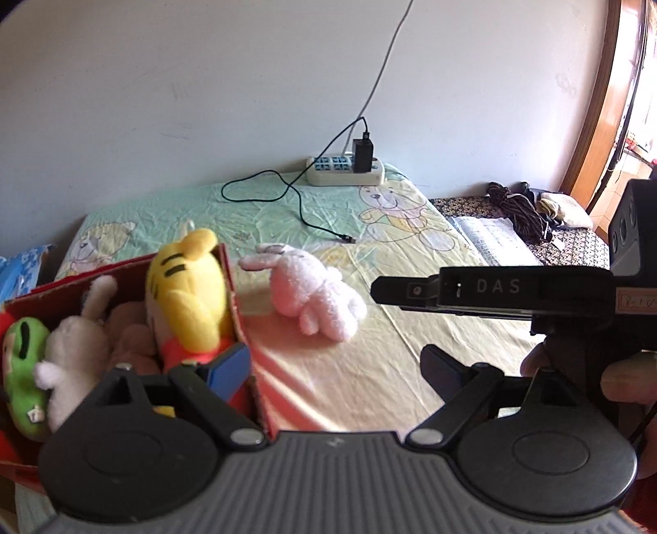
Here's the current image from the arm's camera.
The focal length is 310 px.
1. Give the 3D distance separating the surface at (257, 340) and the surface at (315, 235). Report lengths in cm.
Around 22.1 cm
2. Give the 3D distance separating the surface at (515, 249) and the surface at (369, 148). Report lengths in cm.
Around 47.2 cm
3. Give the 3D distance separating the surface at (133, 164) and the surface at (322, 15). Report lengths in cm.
Around 50.2 cm
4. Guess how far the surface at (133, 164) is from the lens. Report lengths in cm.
Around 52.1 cm
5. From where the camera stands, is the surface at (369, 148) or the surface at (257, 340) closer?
The surface at (257, 340)
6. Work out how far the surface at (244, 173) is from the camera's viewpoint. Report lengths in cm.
Around 64.2 cm
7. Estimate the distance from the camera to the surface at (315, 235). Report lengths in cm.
Around 50.8 cm
